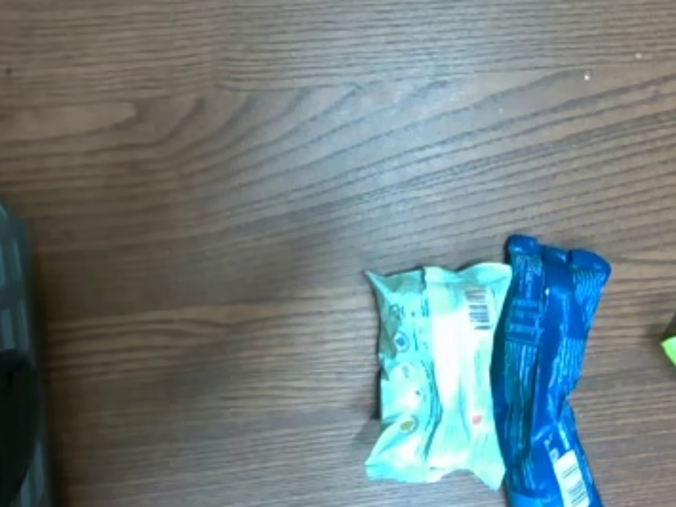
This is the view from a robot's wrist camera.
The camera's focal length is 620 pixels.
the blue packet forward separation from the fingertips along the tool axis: 22.7 cm
